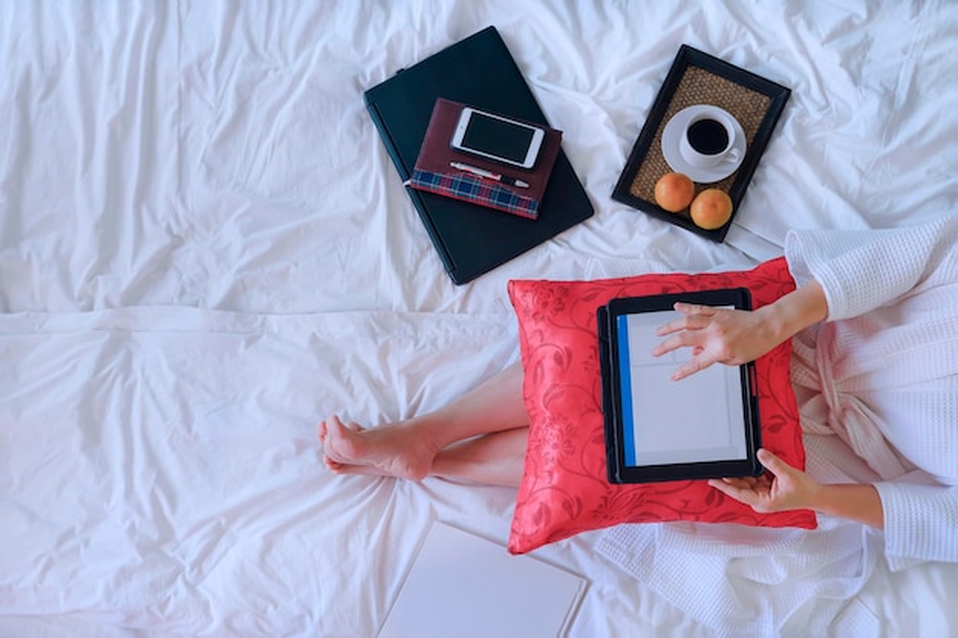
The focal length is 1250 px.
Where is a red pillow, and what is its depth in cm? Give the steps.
Pixel: (579, 412)
Opposite edges: (527, 452), (790, 351)
Size in the image = sqrt((790 - 527)**2 + (452 - 351)**2) = 282 px
Actual size ~ 38.5 cm
Distance = focal length * actual size / size in the image = 1250 * 38.5 / 282 = 170.7 cm
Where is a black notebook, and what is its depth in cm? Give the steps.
Pixel: (481, 91)
Opposite edges: (432, 57), (514, 256)
Size in the image = sqrt((514 - 432)**2 + (256 - 57)**2) = 215 px
Actual size ~ 34.6 cm
Distance = focal length * actual size / size in the image = 1250 * 34.6 / 215 = 201.2 cm
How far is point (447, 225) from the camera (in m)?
1.964
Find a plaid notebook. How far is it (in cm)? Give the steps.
Pixel: (473, 184)
Opposite edges: (420, 150), (545, 187)
Size in the image = sqrt((545 - 420)**2 + (187 - 150)**2) = 130 px
Actual size ~ 20.5 cm
Distance = focal length * actual size / size in the image = 1250 * 20.5 / 130 = 197.1 cm
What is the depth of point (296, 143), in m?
2.004
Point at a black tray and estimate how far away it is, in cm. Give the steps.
Pixel: (701, 91)
Opposite edges: (641, 210), (747, 71)
Size in the image = sqrt((747 - 641)**2 + (210 - 71)**2) = 175 px
Actual size ~ 27.8 cm
Distance = focal length * actual size / size in the image = 1250 * 27.8 / 175 = 198.6 cm
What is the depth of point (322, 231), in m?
1.971
